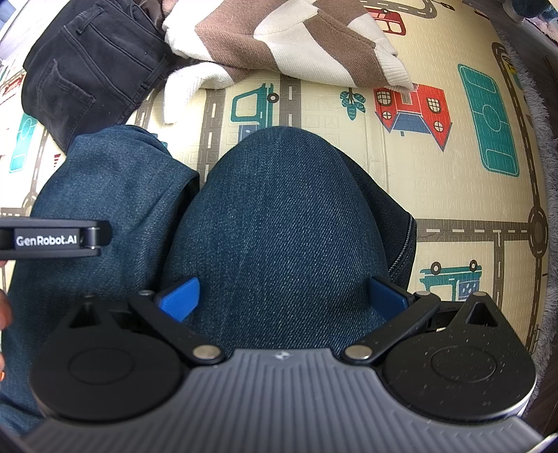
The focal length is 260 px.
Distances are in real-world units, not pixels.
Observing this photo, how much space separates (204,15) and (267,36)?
3.56 inches

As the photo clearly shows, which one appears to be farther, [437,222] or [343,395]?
[437,222]

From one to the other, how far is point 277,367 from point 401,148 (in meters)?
0.33

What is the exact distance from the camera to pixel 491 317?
0.07 metres

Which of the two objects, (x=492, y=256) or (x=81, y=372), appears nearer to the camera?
(x=81, y=372)

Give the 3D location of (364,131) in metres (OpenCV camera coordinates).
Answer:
(0.112, -0.123, 0.313)

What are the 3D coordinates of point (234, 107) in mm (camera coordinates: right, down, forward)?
(-59, -157, 318)

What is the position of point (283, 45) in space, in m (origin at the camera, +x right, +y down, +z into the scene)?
(0.006, -0.232, 0.278)

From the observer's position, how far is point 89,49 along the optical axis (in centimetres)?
22.4

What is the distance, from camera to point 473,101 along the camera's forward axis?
12.27 inches

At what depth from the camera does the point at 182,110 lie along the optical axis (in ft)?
0.99

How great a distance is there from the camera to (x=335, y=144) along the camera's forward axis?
313 mm

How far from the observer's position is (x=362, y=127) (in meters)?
0.31

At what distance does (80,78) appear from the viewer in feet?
0.77

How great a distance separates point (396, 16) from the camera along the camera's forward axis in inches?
12.71

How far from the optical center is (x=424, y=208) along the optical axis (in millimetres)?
304

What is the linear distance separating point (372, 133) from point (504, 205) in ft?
0.83

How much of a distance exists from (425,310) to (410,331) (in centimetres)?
1.4

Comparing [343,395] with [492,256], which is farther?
[492,256]

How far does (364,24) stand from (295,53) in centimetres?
13.4

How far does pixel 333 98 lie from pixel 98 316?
0.35 meters
